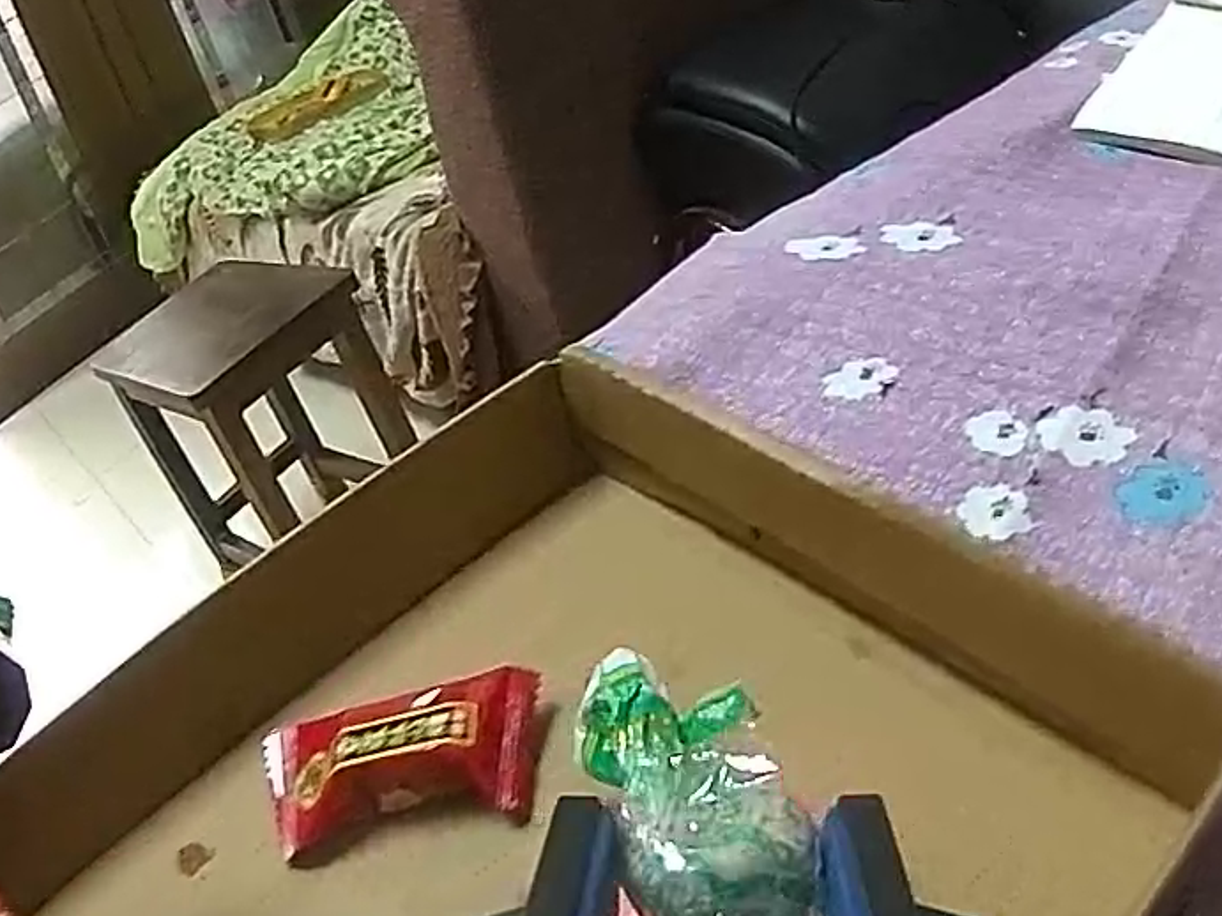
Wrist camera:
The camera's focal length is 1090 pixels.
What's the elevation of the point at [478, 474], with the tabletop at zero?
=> About 0.020 m
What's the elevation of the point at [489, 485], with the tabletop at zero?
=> About 0.015 m
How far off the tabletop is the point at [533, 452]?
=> About 0.016 m
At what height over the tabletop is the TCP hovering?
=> About 0.072 m
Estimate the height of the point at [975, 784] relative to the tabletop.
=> About 0.000 m
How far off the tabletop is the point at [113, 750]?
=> About 0.022 m
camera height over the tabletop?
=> About 0.185 m
